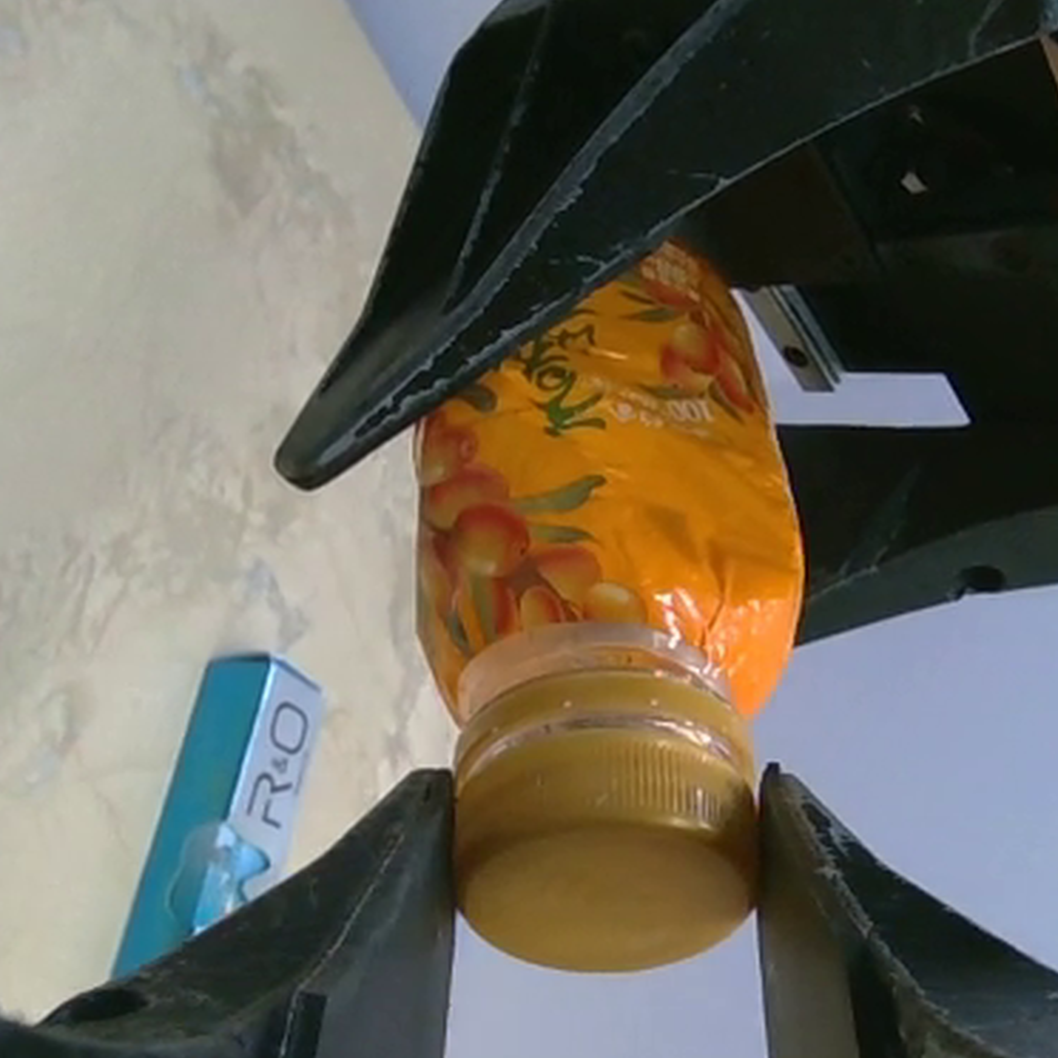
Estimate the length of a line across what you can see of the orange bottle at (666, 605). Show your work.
Physical size ≈ 5.6 cm
Edge pixels: (424, 640), (801, 586)
Size in the image = √((801 − 424)² + (640 − 586)²) = 381 px
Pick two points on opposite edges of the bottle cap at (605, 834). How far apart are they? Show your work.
Physical size ≈ 4.0 cm
Edge pixels: (605, 672), (605, 971)
Size in the image = 971 − 672 = 299 px
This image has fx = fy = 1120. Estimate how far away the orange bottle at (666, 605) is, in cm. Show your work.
Distance = focal length × physical size / size in the image = 1120 × 5.6 / 381 = 16.5 cm
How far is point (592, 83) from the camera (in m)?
0.167
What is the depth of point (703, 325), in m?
0.183
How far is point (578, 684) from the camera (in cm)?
13.9
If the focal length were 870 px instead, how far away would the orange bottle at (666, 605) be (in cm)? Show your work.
Distance = focal length × physical size / size in the image = 870 × 5.6 / 381 = 12.8 cm
